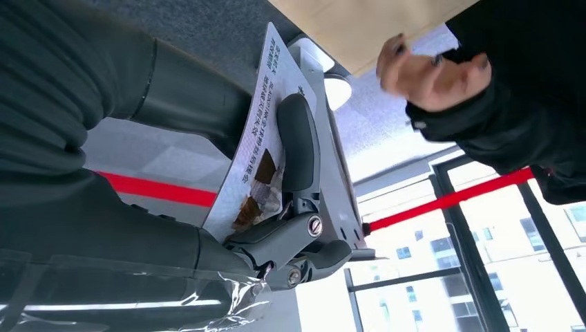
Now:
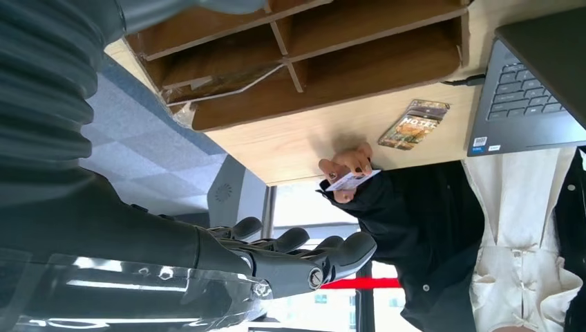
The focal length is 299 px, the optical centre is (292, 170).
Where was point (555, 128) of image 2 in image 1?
out of view
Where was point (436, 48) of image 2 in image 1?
out of view
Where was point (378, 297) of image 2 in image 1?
[473, 223]
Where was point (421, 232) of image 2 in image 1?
[564, 65]
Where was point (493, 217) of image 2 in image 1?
out of view
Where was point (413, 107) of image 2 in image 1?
out of view
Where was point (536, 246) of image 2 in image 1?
out of view
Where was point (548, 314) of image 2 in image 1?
out of view
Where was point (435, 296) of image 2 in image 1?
out of view
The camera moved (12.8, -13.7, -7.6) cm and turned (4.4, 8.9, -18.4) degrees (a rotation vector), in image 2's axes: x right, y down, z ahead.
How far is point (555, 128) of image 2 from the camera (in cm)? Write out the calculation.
Same point in image 1: out of view, so can't triangulate
Depth ≈ 40.6 cm
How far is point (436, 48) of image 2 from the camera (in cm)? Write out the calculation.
Same point in image 1: out of view, so can't triangulate
Depth ≈ 17.7 cm
